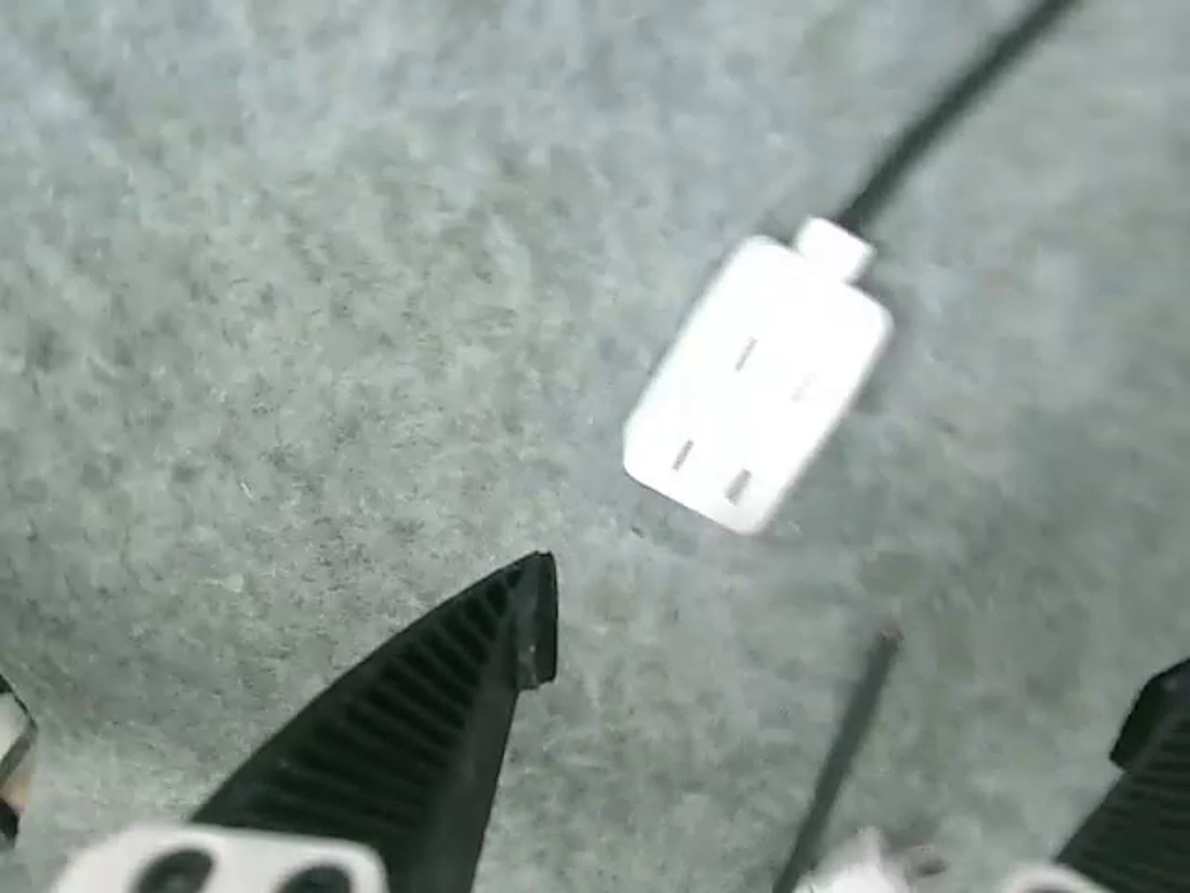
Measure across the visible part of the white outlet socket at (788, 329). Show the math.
True span ≈ 5.8 cm
Edge pixels: (680, 503), (848, 234)
Span in pixels = sqrt((848 - 680)^2 + (503 - 234)^2) = 317 px
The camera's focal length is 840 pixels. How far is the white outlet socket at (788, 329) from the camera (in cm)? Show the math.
Depth = focal length * true span / span in pixels = 840 * 5.8 / 317 = 15.4 cm
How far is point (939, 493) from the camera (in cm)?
18.1
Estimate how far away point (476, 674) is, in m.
0.101
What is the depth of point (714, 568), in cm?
19.5
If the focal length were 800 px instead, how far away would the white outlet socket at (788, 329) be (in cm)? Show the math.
Depth = focal length * true span / span in pixels = 800 * 5.8 / 317 = 14.6 cm
